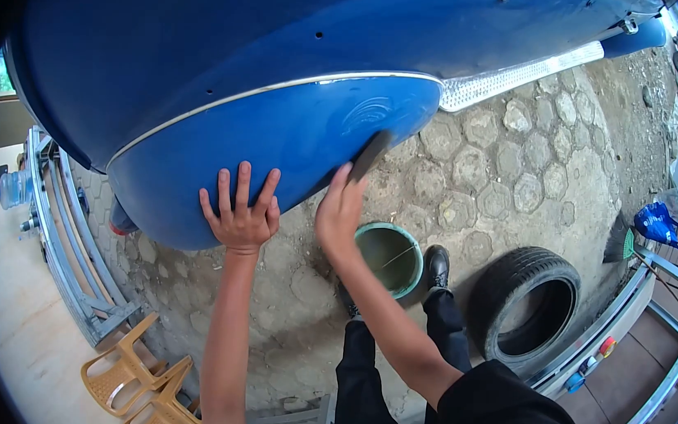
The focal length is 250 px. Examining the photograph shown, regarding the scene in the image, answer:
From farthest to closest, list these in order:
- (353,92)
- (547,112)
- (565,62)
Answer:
(547,112) > (565,62) > (353,92)

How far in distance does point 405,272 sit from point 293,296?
549 mm

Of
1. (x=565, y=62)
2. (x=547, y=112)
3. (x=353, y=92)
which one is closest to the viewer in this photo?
(x=353, y=92)

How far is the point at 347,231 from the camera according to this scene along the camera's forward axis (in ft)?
1.123

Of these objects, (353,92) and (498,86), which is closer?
(353,92)

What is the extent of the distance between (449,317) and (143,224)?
3.202ft

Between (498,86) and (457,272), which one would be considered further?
(457,272)

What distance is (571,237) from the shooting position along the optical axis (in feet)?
3.083

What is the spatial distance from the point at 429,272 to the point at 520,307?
0.696 m

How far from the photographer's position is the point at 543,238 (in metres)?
0.967

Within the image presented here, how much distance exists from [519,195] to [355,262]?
3.401ft

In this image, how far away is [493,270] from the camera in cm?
96.9

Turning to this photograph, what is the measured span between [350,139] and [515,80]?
2.722ft

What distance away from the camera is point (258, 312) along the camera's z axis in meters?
1.205

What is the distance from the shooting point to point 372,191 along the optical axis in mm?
1024

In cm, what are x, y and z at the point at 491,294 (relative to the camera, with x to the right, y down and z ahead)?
(65.1, 35.9, 89.7)

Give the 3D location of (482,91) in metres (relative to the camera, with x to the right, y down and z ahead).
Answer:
(0.489, -0.419, 0.694)

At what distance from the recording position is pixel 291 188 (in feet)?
1.138

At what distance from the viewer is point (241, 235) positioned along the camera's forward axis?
34.2cm

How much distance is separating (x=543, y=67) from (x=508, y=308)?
1.012 meters

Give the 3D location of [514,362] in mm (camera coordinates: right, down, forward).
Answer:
(841, 740, 837)

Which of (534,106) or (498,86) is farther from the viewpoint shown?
(534,106)

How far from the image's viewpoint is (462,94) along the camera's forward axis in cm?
70.3
